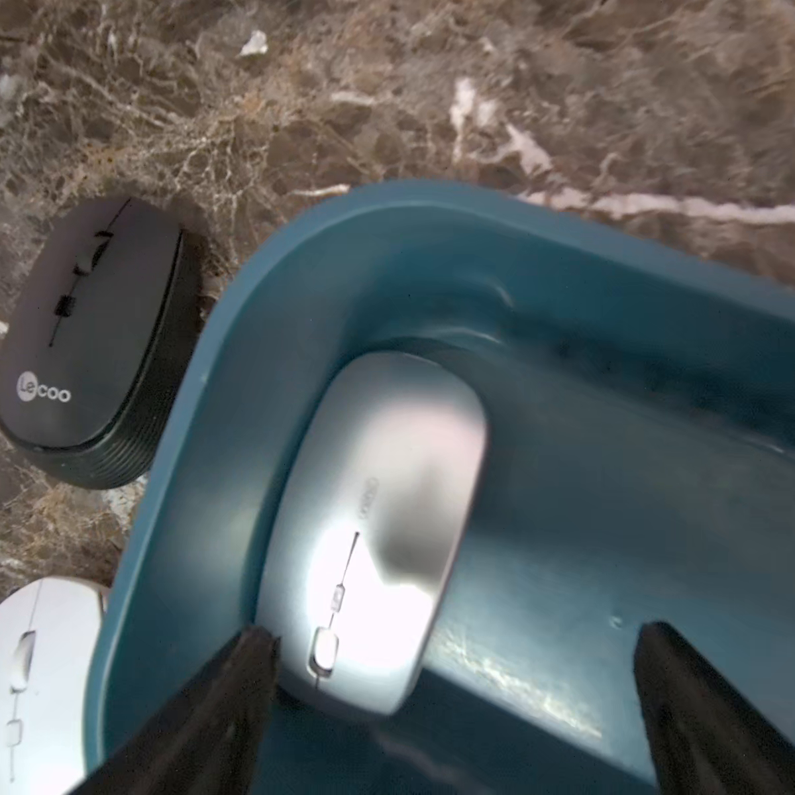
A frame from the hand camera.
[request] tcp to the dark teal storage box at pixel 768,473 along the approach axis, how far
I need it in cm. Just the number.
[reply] 5.3
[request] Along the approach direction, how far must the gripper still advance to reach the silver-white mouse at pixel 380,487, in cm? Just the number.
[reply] 4.5
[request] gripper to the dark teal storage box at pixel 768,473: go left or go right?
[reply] right
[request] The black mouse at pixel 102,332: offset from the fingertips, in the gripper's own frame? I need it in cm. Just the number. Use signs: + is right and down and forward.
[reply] -11.6, -4.0, 7.8
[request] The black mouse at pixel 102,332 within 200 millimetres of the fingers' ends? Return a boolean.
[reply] True
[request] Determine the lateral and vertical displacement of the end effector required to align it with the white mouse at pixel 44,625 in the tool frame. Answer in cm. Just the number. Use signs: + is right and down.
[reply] -14.2, 4.7
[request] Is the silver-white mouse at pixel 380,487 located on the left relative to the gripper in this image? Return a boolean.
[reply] True
